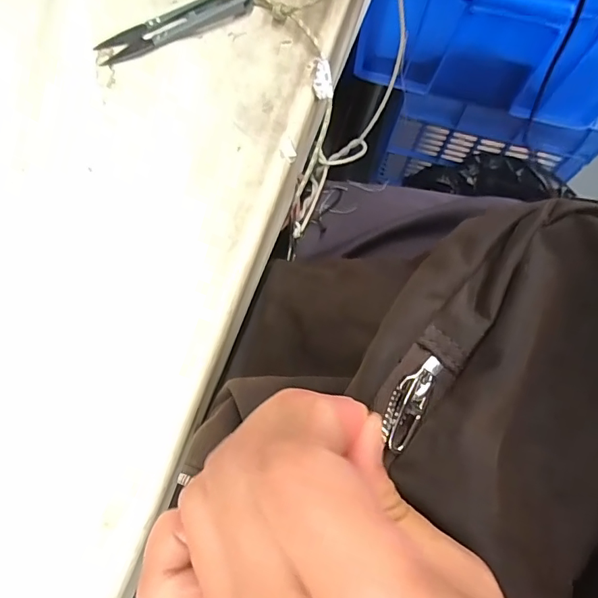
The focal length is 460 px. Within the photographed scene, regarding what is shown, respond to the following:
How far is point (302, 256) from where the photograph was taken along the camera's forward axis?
0.381 meters

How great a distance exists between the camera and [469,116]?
2.493ft

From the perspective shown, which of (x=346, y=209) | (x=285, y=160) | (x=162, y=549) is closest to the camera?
(x=162, y=549)

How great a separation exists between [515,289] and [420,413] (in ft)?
0.175

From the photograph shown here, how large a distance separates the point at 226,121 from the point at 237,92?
0.92 inches

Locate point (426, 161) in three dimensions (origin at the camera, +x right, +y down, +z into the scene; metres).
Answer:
(0.237, -0.254, 0.894)

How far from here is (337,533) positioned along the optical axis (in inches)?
3.77

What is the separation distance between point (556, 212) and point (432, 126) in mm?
700

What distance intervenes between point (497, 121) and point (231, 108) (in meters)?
0.601

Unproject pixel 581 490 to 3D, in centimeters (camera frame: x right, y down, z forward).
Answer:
(9.5, 6.5, 15.8)

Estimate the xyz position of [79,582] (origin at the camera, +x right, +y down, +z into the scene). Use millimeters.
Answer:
(-104, 134, 206)

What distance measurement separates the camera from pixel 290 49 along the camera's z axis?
11.90 inches

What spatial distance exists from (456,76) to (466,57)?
1.60 inches

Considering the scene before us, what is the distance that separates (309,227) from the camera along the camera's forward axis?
0.393m

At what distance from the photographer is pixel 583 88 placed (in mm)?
646

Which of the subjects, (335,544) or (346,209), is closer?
(335,544)

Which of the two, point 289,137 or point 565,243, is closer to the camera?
point 565,243

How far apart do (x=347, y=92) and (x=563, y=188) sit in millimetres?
391

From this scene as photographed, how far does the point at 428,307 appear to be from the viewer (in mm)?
163

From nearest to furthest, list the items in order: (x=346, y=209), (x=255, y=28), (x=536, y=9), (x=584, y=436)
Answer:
(x=584, y=436) < (x=255, y=28) < (x=346, y=209) < (x=536, y=9)

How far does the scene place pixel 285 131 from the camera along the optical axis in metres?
0.283

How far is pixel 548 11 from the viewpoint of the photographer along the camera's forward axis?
542 millimetres
